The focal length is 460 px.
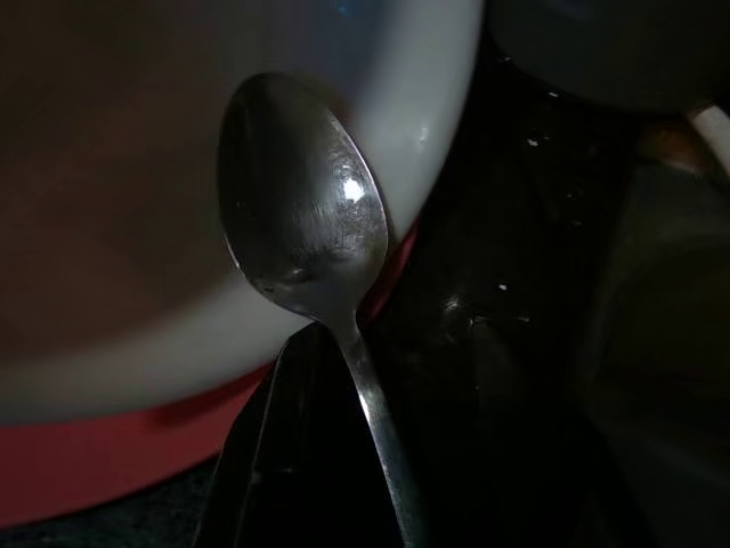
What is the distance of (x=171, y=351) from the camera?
102mm

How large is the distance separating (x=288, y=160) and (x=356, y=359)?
50 mm

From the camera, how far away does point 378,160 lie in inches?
4.77

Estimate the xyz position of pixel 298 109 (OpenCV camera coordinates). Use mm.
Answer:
(-15, -38, 112)

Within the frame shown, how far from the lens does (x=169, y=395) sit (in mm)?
97

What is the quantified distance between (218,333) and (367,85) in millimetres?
75

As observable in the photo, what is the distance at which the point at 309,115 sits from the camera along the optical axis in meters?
0.113

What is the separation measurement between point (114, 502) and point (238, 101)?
3.77 inches

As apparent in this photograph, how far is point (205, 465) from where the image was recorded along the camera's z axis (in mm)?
100

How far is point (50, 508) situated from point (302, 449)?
0.070m

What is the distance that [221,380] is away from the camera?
0.326 ft

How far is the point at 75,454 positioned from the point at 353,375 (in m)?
0.066

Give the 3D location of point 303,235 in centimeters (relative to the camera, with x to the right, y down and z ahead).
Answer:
(-1.3, -0.7, 10.7)

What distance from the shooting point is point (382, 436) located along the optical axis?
7.6 cm

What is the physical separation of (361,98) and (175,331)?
7.5 centimetres

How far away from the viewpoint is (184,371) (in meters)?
0.099

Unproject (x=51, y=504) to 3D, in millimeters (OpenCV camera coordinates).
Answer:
(-67, 52, 101)

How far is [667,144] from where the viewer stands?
7.64 inches
